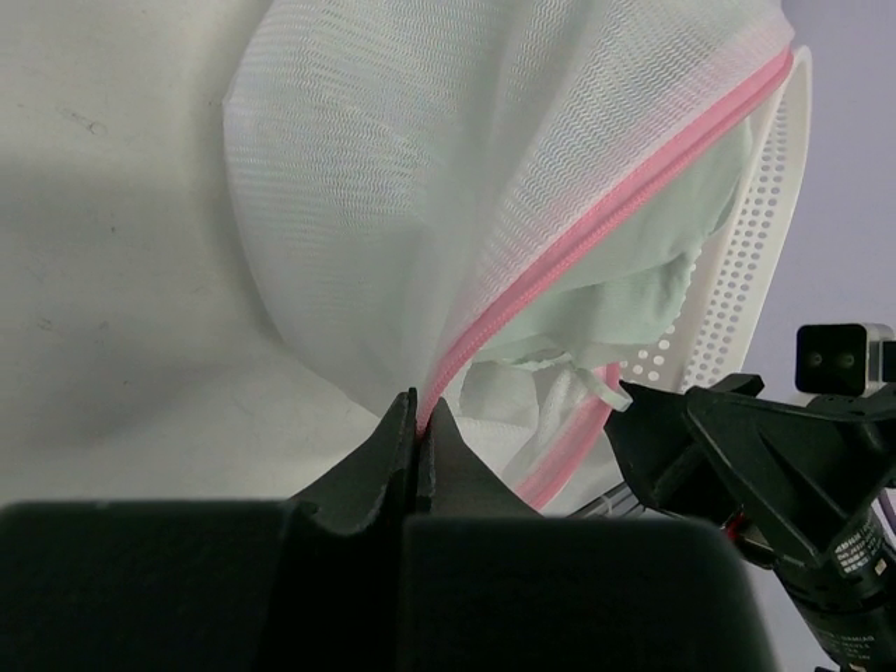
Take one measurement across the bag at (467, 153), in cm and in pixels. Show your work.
Physical size ≈ 14.3 cm
Endpoints: (253, 40), (689, 271)
Size in the image = sqrt((689 - 253)^2 + (271 - 40)^2) = 493 px
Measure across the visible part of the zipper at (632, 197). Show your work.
Physical size ≈ 11.2 cm
Endpoints: (424, 400), (782, 51)
Size in the image = sqrt((782 - 424)^2 + (400 - 51)^2) = 500 px
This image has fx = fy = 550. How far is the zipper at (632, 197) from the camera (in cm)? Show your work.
Depth = focal length * physical size / size in the image = 550 * 11.2 / 500 = 12.3 cm
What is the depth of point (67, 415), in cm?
15.8
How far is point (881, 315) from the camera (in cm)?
59.8
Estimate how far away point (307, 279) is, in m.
0.161
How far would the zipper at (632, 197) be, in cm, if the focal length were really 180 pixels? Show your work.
Depth = focal length * physical size / size in the image = 180 * 11.2 / 500 = 4.0 cm
